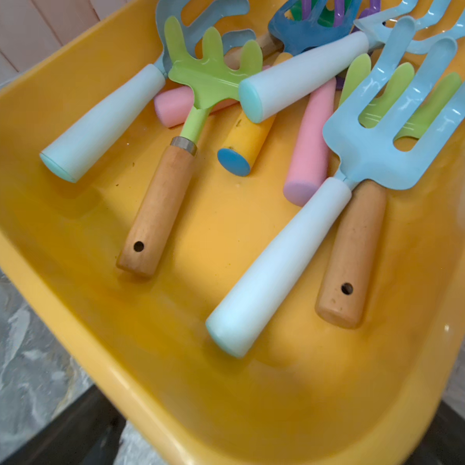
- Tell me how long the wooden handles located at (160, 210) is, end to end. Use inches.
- 3.3 inches
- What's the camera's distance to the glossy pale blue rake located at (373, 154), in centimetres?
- 14.2 centimetres
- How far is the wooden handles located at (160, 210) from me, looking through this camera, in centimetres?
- 14.9 centimetres
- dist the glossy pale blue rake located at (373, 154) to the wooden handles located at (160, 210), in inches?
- 4.8 inches
